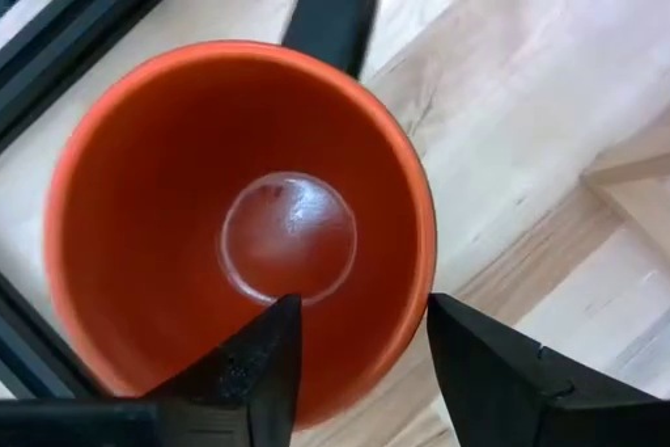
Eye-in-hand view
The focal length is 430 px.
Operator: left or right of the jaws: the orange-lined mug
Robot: Left, I think.
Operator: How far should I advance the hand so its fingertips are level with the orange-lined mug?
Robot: About 3.9 cm.
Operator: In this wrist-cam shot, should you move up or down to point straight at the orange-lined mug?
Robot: Head up to aim at the orange-lined mug.
